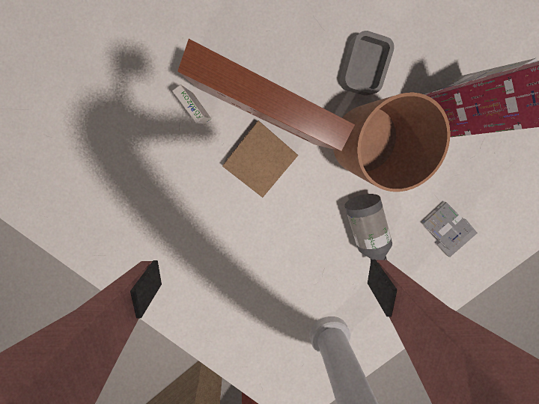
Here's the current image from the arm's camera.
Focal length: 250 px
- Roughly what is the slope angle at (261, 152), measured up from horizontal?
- 0 deg
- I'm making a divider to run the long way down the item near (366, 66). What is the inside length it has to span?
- 7.0 centimeters
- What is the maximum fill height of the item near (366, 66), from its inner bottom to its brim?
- 1.8 centimeters
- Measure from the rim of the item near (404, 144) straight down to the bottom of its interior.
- 11.5 centimeters
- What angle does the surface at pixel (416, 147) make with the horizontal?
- 87 deg
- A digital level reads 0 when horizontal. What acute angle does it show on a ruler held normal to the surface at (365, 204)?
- 2 deg
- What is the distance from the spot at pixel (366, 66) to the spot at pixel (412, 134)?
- 13.6 centimeters
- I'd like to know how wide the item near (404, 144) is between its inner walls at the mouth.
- 12.6 centimeters
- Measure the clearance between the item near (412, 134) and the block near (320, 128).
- 1.6 centimeters
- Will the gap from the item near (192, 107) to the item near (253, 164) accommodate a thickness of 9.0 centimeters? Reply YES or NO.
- NO
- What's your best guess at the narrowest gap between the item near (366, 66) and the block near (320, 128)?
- 6.7 centimeters
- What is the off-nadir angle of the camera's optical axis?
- 17 deg
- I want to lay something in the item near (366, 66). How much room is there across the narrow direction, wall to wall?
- 5.2 centimeters
